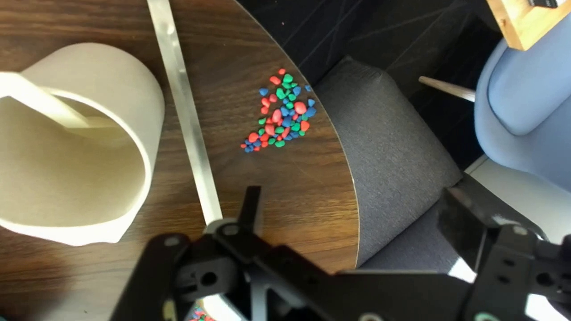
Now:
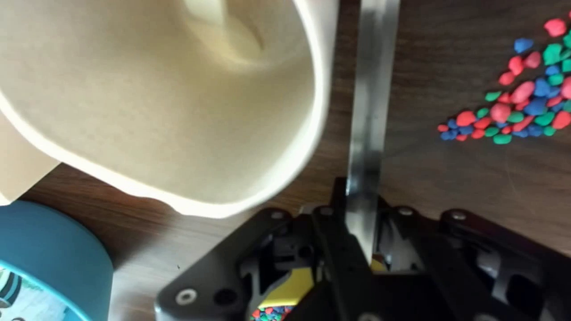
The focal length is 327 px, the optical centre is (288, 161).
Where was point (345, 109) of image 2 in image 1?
[181, 148]
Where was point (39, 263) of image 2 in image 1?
out of view
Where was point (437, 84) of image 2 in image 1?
[229, 121]
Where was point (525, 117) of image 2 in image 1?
[284, 128]
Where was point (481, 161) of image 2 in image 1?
[275, 159]
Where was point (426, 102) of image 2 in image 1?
[227, 132]
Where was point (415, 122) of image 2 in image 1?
[226, 146]
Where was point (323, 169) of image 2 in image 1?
[179, 192]
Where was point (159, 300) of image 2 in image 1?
on the gripper
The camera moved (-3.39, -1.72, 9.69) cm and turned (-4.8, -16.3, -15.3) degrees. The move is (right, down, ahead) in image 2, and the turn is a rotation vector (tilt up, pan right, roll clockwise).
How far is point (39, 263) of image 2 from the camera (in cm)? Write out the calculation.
Same point in image 1: out of view, so can't triangulate
Estimated depth ≈ 22.0 cm
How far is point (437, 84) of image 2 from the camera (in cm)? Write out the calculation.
Same point in image 1: (229, 121)
Lens distortion: small
Corrected for the turn = (229, 121) rotated by (4.8, 16.3, 15.3) degrees = (338, 91)
Parallax in x = 338 − 437 = -99 px
Pixels from centre = 338 − 288 = 50 px
Depth = (focal length × move right − pixels from centre × move ahead) / parallax = (327 × (-3.39) − 50 × 9.69) / (-99) = (-1108.53 − 484.5) / (-99) = -1593.03 / (-99) = 16.1 cm
